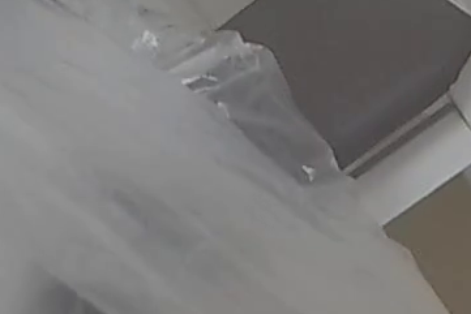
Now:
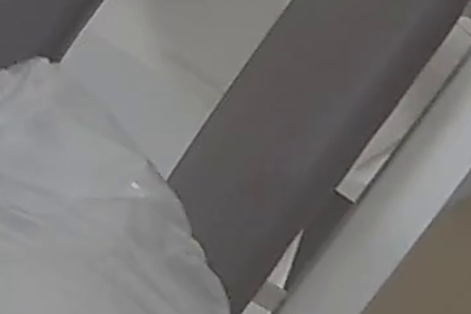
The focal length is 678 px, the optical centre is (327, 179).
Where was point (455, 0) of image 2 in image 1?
[434, 89]
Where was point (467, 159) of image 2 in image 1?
[401, 204]
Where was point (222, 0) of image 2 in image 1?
out of view
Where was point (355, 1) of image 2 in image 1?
[351, 34]
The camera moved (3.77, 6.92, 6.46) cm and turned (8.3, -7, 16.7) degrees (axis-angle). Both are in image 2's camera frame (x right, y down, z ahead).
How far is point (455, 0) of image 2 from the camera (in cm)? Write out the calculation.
Match in image 1: (434, 89)
Lens distortion: small
Without the rotation = (434, 89) rotated by (-8.3, 7, -16.7) degrees = (501, 146)
Shift in y = 146 - 0 = 146 px
Pixels from centre = 146 - 179 = -33 px
Depth = (focal length * move down - pixels from centre * move ahead) / shift = (678 * 6.92 - (-33) * 6.46) / 146 = (4691.76 - (-213.18)) / 146 = 4904.94 / 146 = 33.6 cm
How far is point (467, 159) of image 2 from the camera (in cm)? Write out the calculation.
Match in image 1: (401, 204)
Lens distortion: small
Without the rotation = (401, 204) rotated by (-8.3, 7, -16.7) degrees = (506, 268)
Shift in y = 268 - 159 = 109 px
Pixels from centre = 268 - 179 = 89 px
Depth = (focal length * move down - pixels from centre * move ahead) / shift = (678 * 6.92 - 89 * 6.46) / 109 = (4691.76 - 574.94) / 109 = 4116.82 / 109 = 37.8 cm
